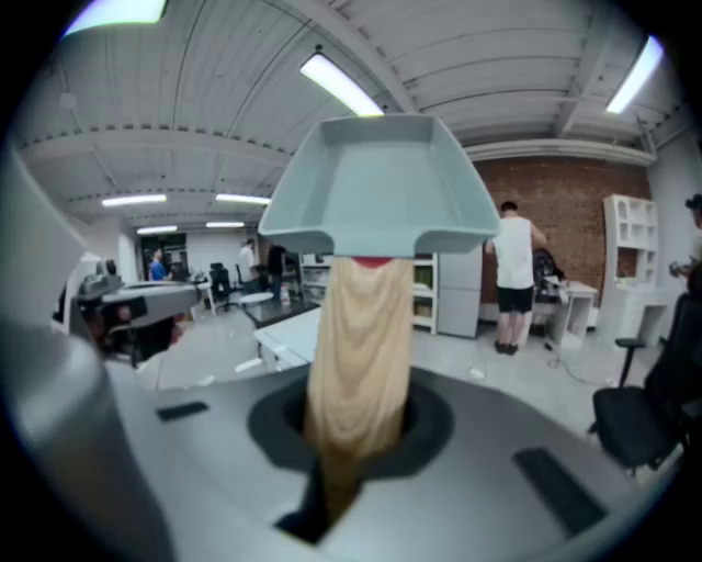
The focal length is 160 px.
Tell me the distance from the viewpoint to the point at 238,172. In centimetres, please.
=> 238.7 centimetres
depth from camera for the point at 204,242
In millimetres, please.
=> 4848 millimetres
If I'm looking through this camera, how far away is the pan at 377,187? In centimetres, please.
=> 15.8 centimetres
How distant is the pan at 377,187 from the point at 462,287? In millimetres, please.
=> 2099 millimetres
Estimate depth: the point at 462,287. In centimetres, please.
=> 181.6 centimetres
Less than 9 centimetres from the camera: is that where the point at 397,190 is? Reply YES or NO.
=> NO
